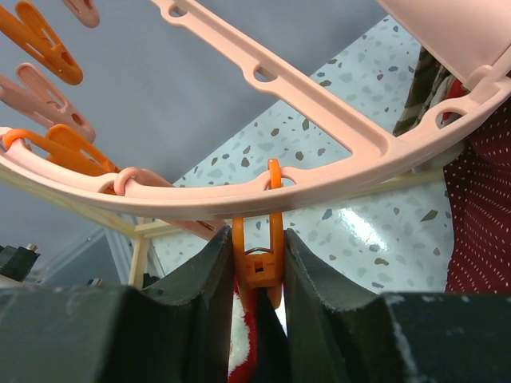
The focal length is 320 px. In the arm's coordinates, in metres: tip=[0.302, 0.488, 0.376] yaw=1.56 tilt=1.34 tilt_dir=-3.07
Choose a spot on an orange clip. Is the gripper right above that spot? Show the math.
Orange clip: at (257, 270)
Going straight down, the gripper lands at: (258, 234)
Error right in the picture ≈ 0.006 m
Error up in the picture ≈ -0.021 m
Picture right, in the arm's axes = (cos(yaw), sin(yaw)) = (cos(1.56), sin(1.56)) = (0.011, 1.000)
Picture up, in the arm's axes = (-sin(yaw), cos(yaw)) = (-1.000, 0.011)
Move = error right × picture right + error up × picture up = 0.006 × (0.011, 1.000) + (-0.021) × (-1.000, 0.011) = (0.021, 0.006) m
Goal = tip + move = (0.302, 0.488) + (0.021, 0.006) = (0.323, 0.494) m
Length of the move = √(0.021² + 0.006²) = 0.022 m
Lined up (within 0.02 m)? 0.022 ≥ 0.02, so no
